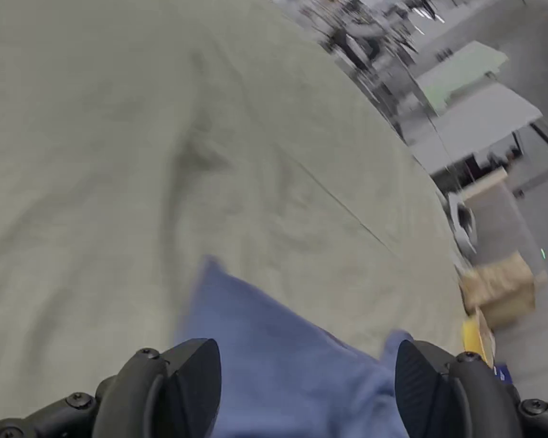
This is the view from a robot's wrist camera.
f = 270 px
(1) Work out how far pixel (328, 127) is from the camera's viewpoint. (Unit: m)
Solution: ~0.506m
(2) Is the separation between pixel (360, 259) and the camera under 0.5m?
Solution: yep
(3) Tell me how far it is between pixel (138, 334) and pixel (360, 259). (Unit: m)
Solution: ~0.301m
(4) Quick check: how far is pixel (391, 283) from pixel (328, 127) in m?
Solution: ~0.317m
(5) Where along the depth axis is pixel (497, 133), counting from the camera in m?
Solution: ~2.124m
